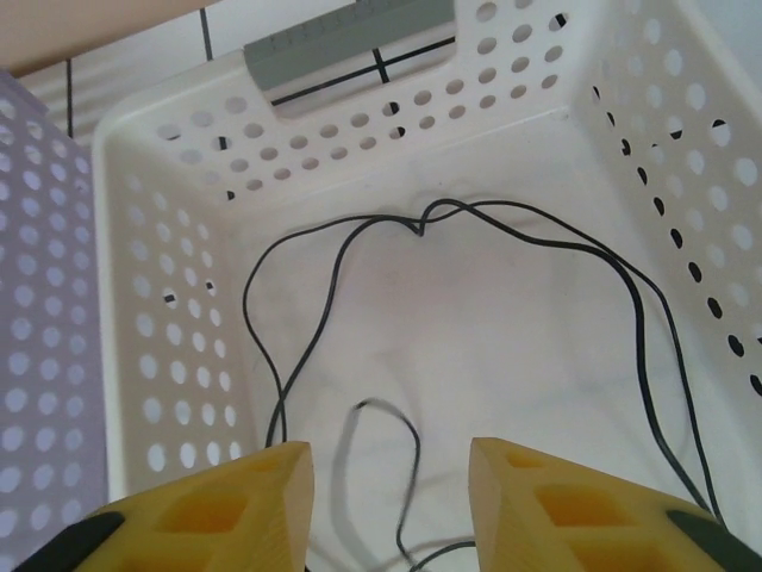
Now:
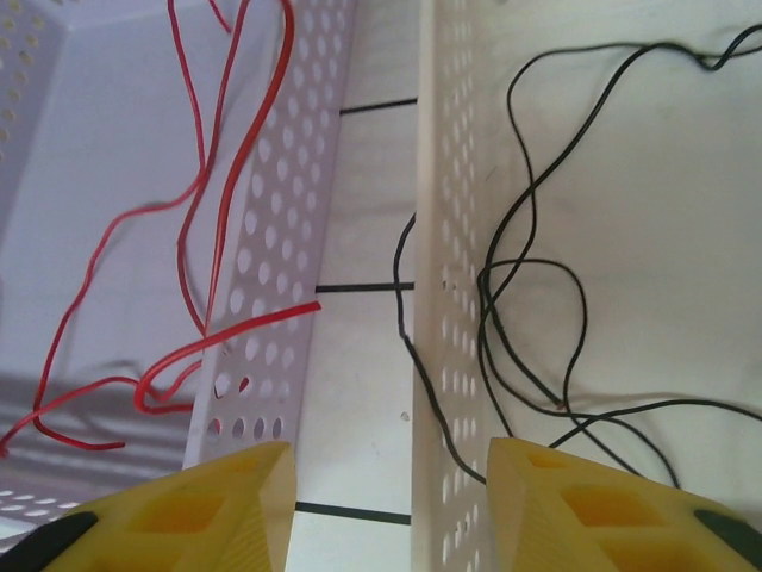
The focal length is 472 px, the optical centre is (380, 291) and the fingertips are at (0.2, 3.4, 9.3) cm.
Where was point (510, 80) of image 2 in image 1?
[253, 267]
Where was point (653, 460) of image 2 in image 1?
out of view
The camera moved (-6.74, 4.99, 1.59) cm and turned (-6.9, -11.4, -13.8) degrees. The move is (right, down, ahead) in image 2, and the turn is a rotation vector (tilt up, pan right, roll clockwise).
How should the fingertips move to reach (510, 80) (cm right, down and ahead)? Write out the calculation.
Same point in image 1: (253, 267)
Lens distortion: small
With the camera's turn undone = (253, 267) rotated by (6.9, 11.4, 13.8) degrees = (364, 193)
Shift in x = 364 - 510 = -146 px
Pixels from centre = 364 - 380 = -16 px
Depth = (focal length * move right - pixels from centre * move ahead) / shift = (472 * (-6.74) - (-16) * 1.59) / (-146) = (-3181.28 - (-25.44)) / (-146) = -3155.84 / (-146) = 21.6 cm
Right of the camera = (x - centre x) * depth / focal length = (510 - 380) * 21.6 / 472 = 5.9 cm
Down from the camera = (y - centre y) * depth / focal length = (80 - 291) * 21.6 / 472 = -9.7 cm
From the fingertips = (right, down, depth) - fingertips = (5.9, -9.7, 21.6) - (0.2, 3.4, 9.3) = (5.7, -13.1, 12.3) cm
If I closed now, would that point be between the fingertips? no
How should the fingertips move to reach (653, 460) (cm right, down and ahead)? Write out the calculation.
Same point in image 1: out of view, so can't triangulate
Depth: about 17.1 cm
Right of the camera = (x - centre x) * depth / focal length = (653 - 380) * 17.1 / 472 = 9.9 cm
Down from the camera = (y - centre y) * depth / focal length = (460 - 291) * 17.1 / 472 = 6.1 cm
From the fingertips = (right, down, depth) - fingertips = (9.9, 6.1, 17.1) - (0.2, 3.4, 9.3) = (9.7, 2.7, 7.8) cm
If I closed now, would that point be between the fingertips? no
